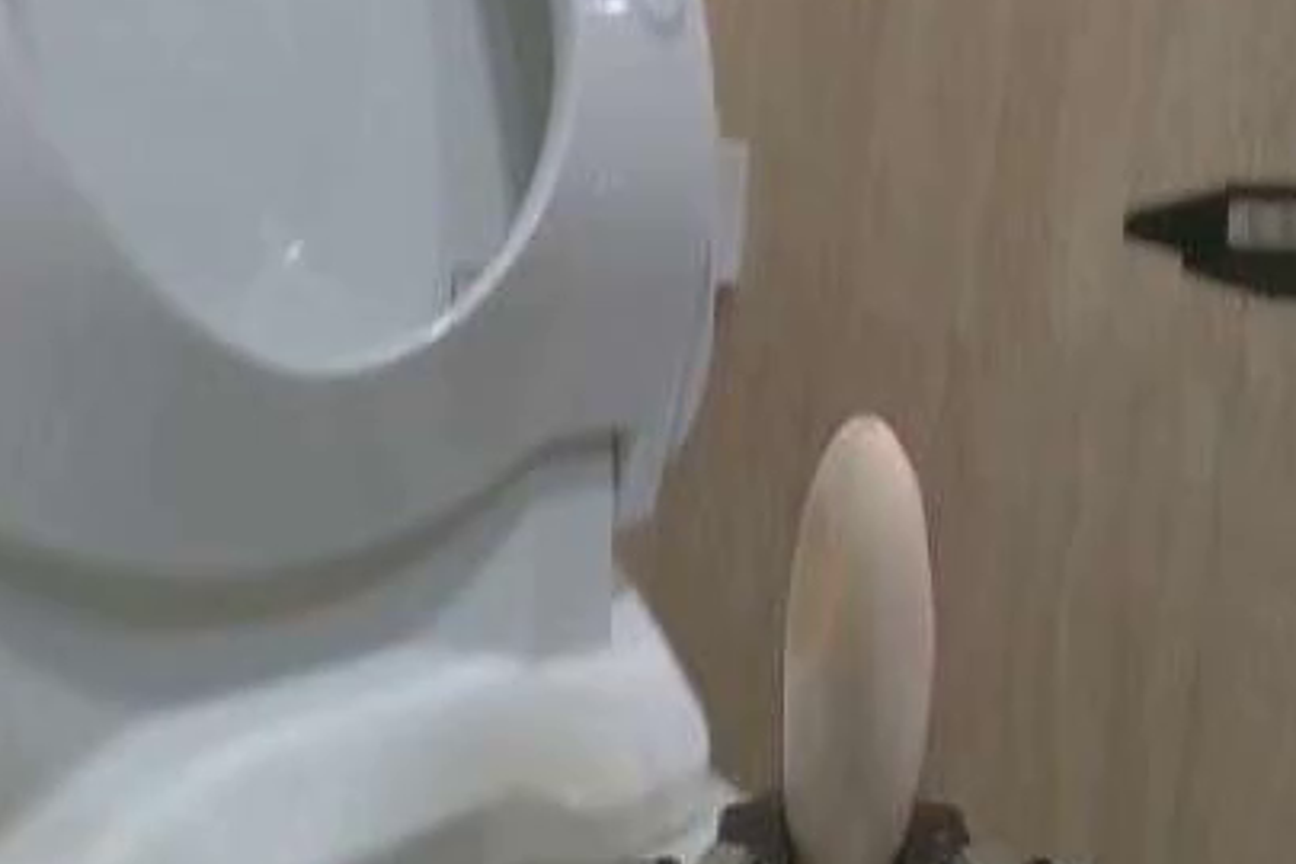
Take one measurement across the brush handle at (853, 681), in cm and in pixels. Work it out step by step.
Real span ~ 2.5 cm
Edge pixels: (782, 681), (932, 681)
Span in pixels = 932 - 782 = 150 px
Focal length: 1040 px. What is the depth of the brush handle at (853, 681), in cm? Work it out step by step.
Depth = focal length * real span / span in pixels = 1040 * 2.5 / 150 = 17.3 cm
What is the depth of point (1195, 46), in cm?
67.2
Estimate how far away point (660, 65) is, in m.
0.46
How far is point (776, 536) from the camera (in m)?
0.90
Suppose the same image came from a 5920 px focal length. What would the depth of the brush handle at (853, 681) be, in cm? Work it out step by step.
Depth = focal length * real span / span in pixels = 5920 * 2.5 / 150 = 98.7 cm
